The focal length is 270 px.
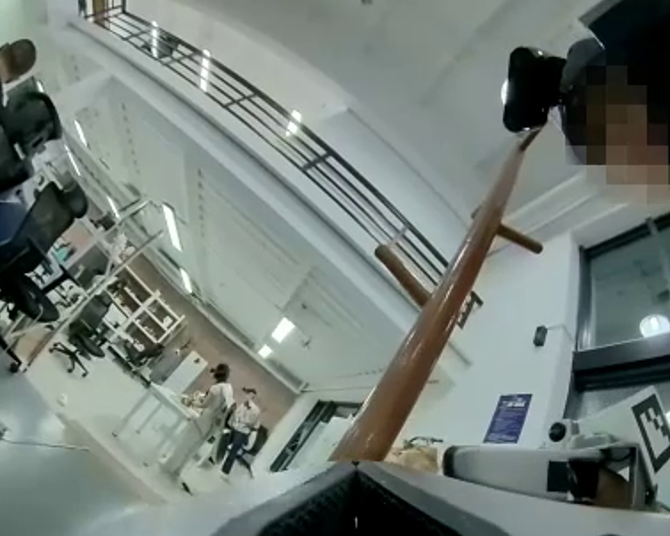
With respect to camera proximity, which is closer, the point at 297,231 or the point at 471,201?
the point at 297,231

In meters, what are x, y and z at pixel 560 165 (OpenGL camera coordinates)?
(2.975, 1.556, -2.986)

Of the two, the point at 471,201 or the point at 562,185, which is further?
the point at 471,201

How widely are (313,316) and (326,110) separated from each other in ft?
10.473

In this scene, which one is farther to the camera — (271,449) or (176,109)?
(271,449)

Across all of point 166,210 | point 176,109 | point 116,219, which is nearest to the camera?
point 116,219

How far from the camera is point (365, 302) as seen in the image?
2.671 meters

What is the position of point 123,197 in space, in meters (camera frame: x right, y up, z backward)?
(-1.948, 0.737, -2.223)

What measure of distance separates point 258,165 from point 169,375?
4.815 meters

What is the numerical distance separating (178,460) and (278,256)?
3.046 meters

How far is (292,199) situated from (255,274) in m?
1.841

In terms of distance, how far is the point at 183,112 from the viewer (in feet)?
8.865

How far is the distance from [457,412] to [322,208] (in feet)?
7.675

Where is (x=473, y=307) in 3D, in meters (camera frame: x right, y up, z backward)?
(1.862, -0.482, -3.317)

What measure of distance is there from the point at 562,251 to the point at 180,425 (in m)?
5.446

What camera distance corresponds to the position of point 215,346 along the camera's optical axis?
18.094 feet

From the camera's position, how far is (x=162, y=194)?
13.490 feet

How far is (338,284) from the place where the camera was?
2.788 metres

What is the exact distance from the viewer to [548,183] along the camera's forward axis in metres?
3.217

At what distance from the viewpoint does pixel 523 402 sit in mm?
1581

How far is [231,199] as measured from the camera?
3.158m

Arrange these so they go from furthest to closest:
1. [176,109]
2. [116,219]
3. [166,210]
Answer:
[166,210]
[176,109]
[116,219]

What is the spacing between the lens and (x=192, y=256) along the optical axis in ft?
16.887
